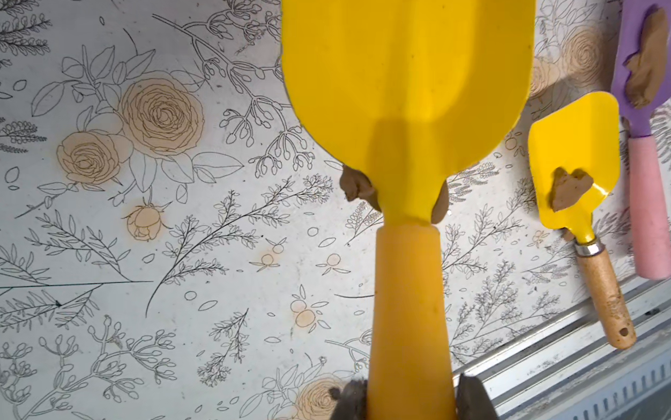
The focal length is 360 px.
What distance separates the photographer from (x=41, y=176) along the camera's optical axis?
0.217m

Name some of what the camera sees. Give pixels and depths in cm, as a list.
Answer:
- yellow hand trowel [410, 4]: 10.0 cm

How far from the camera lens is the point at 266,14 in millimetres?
199

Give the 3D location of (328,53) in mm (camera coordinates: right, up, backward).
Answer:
(-1, 41, -101)

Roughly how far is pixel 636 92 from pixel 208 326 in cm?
32.2

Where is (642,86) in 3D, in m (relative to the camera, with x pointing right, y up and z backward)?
(0.212, 0.080, -0.211)

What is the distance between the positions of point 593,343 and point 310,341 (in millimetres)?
242

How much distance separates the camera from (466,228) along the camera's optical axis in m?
0.244

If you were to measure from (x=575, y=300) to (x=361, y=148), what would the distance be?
0.269 m

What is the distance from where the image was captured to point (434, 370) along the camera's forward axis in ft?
0.258

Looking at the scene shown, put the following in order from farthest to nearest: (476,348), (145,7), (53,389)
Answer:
(476,348) > (53,389) > (145,7)

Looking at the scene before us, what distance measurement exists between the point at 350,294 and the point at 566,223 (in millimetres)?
165

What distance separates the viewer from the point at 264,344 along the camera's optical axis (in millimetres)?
257

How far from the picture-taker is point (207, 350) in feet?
0.836

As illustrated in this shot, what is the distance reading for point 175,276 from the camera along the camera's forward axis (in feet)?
0.784

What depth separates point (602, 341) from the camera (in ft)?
0.938

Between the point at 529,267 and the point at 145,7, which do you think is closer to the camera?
the point at 145,7
